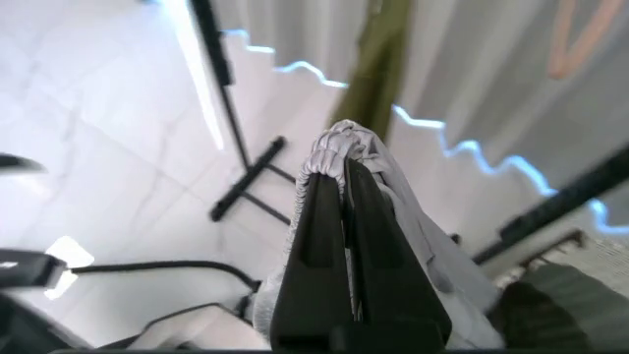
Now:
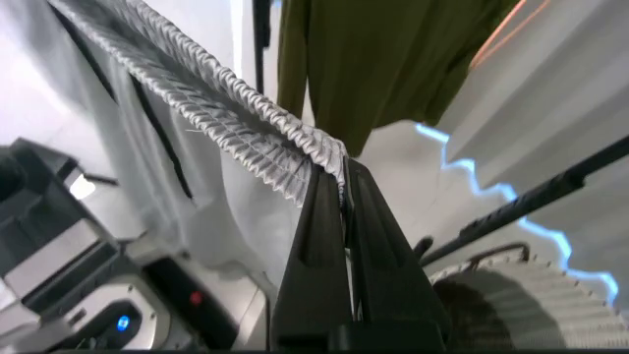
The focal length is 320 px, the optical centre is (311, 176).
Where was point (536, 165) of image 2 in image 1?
[544, 130]
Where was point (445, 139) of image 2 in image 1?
[439, 125]
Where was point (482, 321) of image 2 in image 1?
[539, 313]
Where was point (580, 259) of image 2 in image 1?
[617, 214]
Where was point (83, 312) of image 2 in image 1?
out of view
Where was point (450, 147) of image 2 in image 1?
[447, 132]
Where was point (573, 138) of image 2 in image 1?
[579, 92]
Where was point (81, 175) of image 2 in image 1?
[65, 271]
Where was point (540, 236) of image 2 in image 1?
hidden
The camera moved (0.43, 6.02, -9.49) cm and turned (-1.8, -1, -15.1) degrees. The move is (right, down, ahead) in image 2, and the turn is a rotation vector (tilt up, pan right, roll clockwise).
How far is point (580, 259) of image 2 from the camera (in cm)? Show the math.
Match in image 1: (617, 214)
Lens distortion: small
Without the rotation = (617, 214) rotated by (1.8, 1, 15.1) degrees = (606, 284)
Shift in x = 606 - 580 = 26 px
Pixels from centre = 606 - 311 = 295 px
Depth = (focal length * move right - pixels from centre * move ahead) / shift = (320 * 0.43 - 295 * (-9.49)) / 26 = (137.6 - (-2799.55)) / 26 = 2937.15 / 26 = 113.0 cm
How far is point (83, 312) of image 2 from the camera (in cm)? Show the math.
Match in image 1: out of view, so can't triangulate
Depth ≈ 46.3 cm
